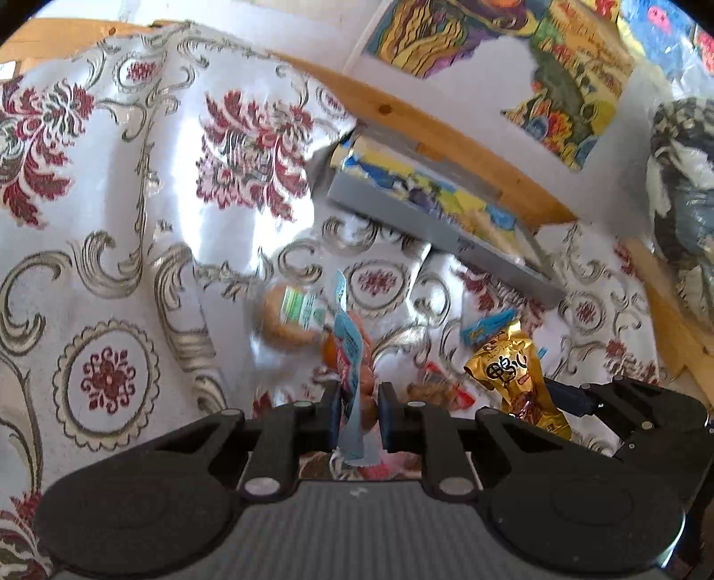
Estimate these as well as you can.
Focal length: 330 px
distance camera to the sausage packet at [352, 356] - 15.1cm
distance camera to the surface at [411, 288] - 31.3cm
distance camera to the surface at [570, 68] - 45.0cm
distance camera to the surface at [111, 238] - 18.7cm
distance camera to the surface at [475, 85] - 50.8cm
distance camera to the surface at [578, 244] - 49.5cm
